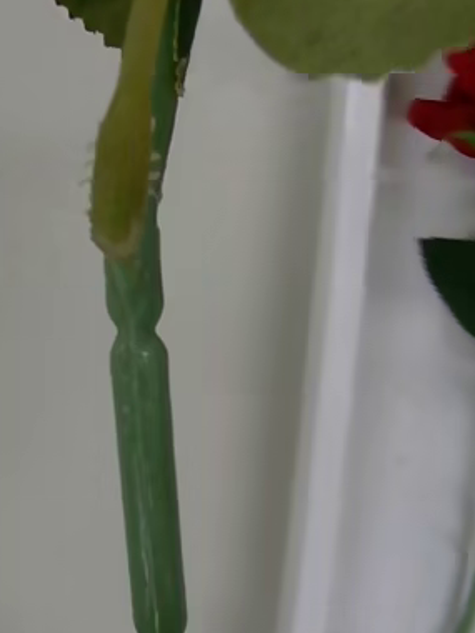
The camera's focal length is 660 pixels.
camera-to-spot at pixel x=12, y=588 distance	28 cm
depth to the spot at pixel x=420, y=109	26 cm
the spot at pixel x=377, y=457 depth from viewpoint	27 cm
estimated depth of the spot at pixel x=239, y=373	28 cm
